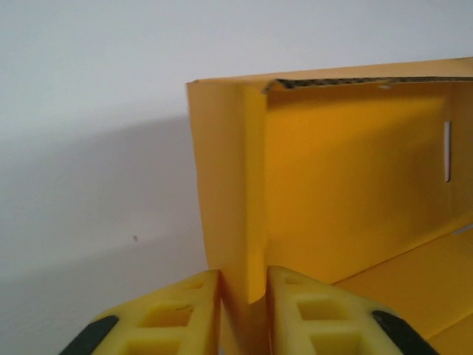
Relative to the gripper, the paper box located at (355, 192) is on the right.
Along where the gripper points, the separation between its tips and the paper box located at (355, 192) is 0.065 meters.
